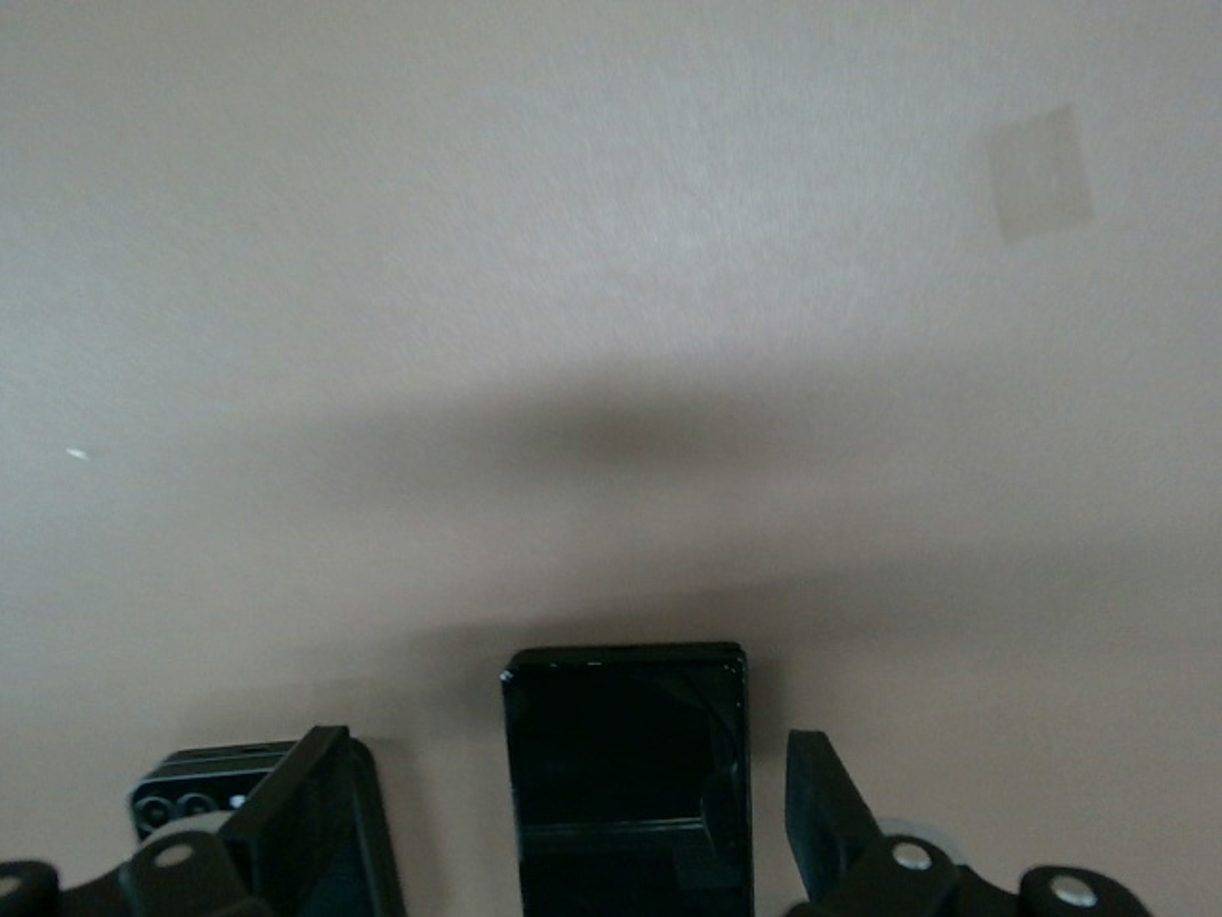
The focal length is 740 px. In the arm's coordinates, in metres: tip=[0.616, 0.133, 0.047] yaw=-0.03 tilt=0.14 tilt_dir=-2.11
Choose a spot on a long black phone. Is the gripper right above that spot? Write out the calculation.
Long black phone: pixel (631, 765)
Spot straight below the gripper: (591, 650)
Gap right in the picture ≈ 0.011 m
Gap up in the picture ≈ -0.034 m
Picture right, in the arm's axes = (cos(yaw), sin(yaw)) = (cos(-0.03), sin(-0.03)) = (1.000, -0.030)
Picture up, in the arm's axes = (-sin(yaw), cos(yaw)) = (0.030, 1.000)
Move = gap right × picture right + gap up × picture up = 0.011 × (1.000, -0.030) + (-0.034) × (0.030, 1.000) = (0.010, -0.034) m
New position = tip + move = (0.616, 0.133) + (0.010, -0.034) = (0.626, 0.099) m
Length of the move = √(0.010² + (-0.034)²) = 0.035 m
Lined up (within 0.02 m)? 0.035 ≥ 0.02, so no
